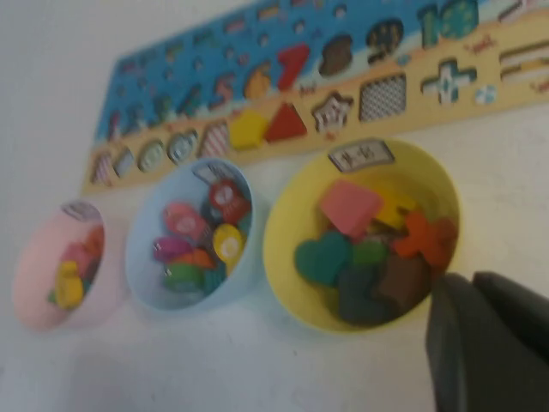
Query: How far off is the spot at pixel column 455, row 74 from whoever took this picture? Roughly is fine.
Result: about 33 cm
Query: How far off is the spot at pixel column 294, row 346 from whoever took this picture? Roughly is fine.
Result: about 33 cm
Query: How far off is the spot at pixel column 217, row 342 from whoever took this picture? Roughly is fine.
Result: about 37 cm
